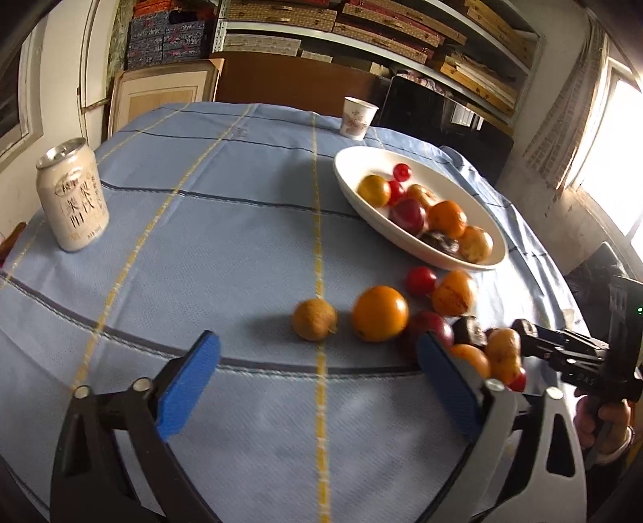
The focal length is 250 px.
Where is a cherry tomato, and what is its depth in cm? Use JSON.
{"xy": [420, 281], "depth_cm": 19.4}
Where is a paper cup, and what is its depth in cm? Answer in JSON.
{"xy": [357, 118], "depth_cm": 43.3}
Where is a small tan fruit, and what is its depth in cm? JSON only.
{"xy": [314, 318], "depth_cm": 14.5}
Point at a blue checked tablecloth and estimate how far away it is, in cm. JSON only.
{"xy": [201, 241], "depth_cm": 19.1}
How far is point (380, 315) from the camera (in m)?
0.148
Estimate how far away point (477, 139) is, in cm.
112.8
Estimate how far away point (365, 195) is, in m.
0.252
